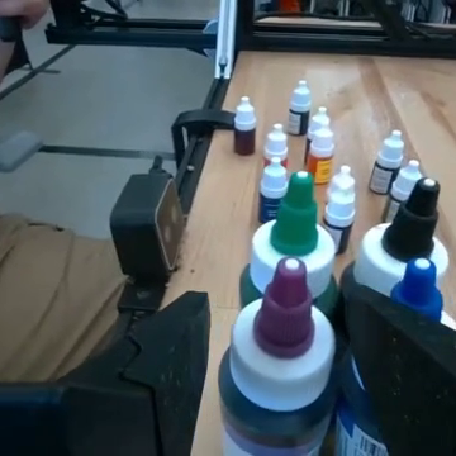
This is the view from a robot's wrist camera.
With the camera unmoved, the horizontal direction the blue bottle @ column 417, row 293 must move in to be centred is left.
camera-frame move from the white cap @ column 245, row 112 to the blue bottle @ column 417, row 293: 4.2 cm to the right, 11.3 cm down and 23.3 cm back
